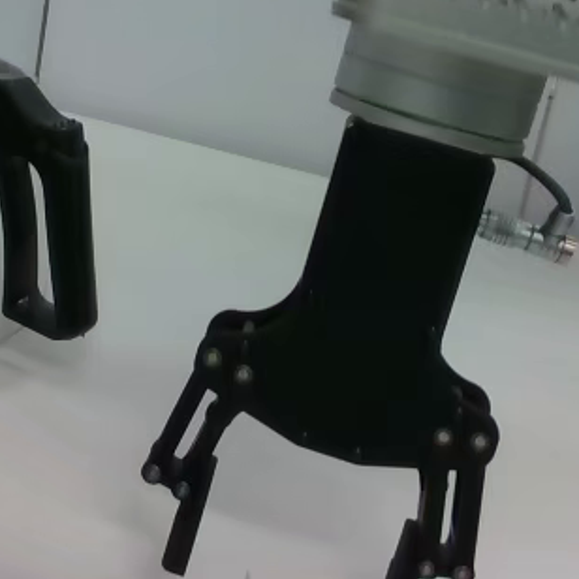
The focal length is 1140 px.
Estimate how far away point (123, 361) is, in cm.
51.7
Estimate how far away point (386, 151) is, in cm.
31.7
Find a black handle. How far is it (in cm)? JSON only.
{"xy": [29, 134], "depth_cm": 46.1}
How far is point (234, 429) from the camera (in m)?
0.476
